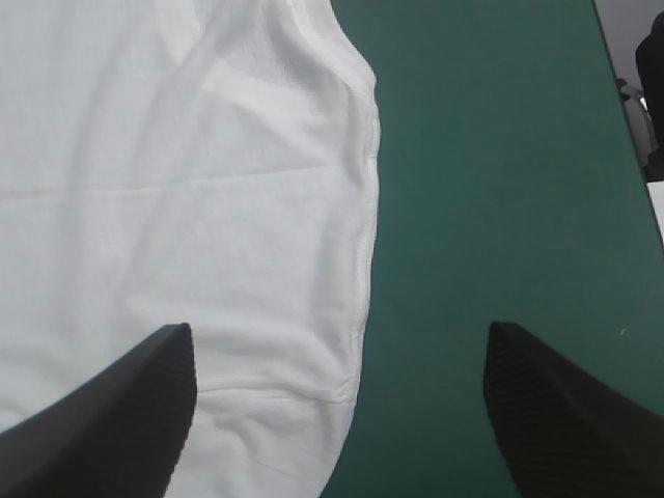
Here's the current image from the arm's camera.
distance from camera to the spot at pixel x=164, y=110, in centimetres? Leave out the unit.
30.4
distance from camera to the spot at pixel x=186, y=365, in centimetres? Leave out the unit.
11.5
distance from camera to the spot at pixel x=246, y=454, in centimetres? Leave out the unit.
26.9
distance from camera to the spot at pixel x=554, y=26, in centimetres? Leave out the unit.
34.9
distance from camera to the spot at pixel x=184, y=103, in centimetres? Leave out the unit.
30.7
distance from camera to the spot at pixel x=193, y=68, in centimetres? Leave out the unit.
31.3
